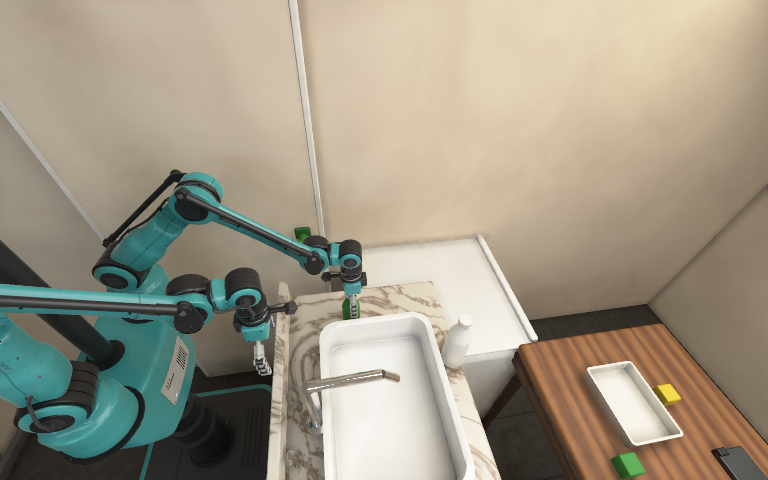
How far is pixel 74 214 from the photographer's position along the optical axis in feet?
3.782

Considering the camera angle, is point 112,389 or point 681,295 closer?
point 112,389

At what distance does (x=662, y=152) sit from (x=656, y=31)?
56.3cm

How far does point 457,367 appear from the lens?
3.664ft

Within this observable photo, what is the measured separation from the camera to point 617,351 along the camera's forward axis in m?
1.192

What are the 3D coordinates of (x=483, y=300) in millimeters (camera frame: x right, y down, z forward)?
(398, 242, 1340)

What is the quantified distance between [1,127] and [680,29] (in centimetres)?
204.0

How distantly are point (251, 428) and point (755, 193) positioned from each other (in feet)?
9.067

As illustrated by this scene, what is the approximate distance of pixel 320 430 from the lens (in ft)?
3.143

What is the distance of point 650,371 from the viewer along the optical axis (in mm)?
1143

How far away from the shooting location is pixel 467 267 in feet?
4.798

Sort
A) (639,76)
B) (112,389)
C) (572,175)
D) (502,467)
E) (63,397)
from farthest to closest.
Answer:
(502,467)
(572,175)
(639,76)
(112,389)
(63,397)

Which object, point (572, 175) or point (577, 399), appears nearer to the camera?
point (577, 399)

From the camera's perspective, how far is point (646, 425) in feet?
3.335

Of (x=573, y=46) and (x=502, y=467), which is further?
(x=502, y=467)

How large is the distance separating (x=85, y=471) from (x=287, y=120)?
6.375ft

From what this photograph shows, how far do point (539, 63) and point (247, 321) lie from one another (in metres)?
1.130

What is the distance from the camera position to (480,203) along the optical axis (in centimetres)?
144.6

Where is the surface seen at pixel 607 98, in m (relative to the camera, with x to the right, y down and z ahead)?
(0.796, -0.504, 1.194)

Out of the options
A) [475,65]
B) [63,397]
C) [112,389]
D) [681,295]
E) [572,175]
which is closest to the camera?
[63,397]

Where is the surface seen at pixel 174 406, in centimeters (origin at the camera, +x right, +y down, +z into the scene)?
(-62.0, 49.3, 99.3)

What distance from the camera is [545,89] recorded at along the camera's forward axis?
3.707ft

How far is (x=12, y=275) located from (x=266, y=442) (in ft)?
3.966
